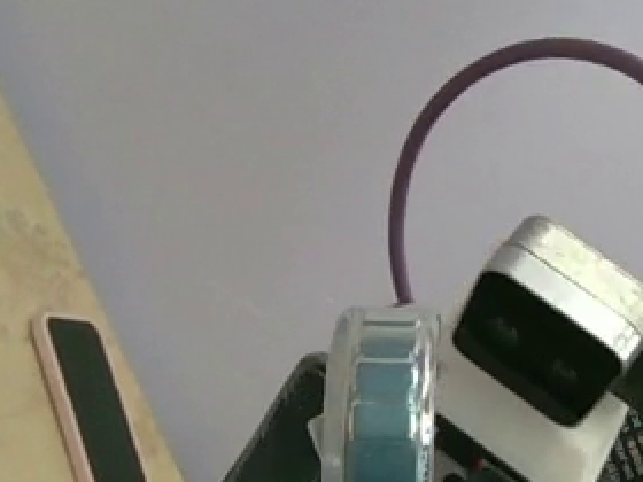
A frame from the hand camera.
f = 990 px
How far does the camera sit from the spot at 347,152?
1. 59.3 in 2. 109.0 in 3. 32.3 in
3
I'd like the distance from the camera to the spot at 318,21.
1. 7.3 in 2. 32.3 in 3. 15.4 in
2
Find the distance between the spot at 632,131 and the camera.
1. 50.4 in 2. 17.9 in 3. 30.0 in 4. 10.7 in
3
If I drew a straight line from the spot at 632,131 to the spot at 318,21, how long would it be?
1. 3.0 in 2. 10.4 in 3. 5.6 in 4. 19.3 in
2
